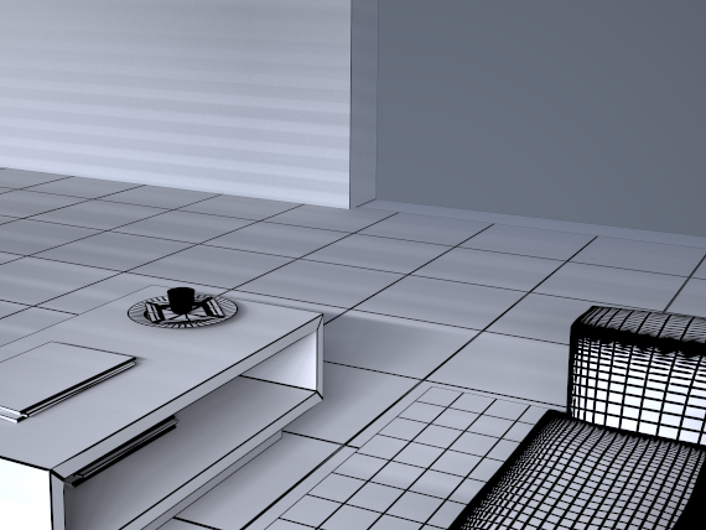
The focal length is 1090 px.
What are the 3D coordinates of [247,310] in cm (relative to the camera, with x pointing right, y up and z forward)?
(-33, -14, 342)

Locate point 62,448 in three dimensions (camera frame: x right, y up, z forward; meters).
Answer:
(-0.64, -0.40, 2.47)

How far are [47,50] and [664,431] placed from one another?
18.9 ft

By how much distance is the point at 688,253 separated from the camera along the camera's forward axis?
5651 millimetres

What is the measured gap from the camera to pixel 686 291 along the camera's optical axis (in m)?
4.99

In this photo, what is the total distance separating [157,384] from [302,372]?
694 millimetres

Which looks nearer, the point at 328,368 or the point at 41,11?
the point at 328,368

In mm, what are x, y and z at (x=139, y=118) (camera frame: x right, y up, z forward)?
(-1404, 966, 7155)

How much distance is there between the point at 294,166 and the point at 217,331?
3.56 metres

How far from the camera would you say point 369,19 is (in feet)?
21.3

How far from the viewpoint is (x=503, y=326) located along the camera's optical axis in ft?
14.8

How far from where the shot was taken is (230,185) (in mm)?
6946

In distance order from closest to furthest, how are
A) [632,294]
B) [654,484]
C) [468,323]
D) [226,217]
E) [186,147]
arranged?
[654,484] < [468,323] < [632,294] < [226,217] < [186,147]

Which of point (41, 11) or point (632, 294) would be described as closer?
point (632, 294)

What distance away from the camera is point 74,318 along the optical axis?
3332mm

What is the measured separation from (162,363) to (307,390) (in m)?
0.60

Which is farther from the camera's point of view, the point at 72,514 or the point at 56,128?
the point at 56,128

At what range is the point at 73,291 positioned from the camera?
16.2 ft

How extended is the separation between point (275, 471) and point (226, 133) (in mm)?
3944

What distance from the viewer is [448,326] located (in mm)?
4499

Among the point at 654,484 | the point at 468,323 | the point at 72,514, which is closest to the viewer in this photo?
the point at 654,484

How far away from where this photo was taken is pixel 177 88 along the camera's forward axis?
696 centimetres

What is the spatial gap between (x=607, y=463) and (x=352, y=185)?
13.6ft
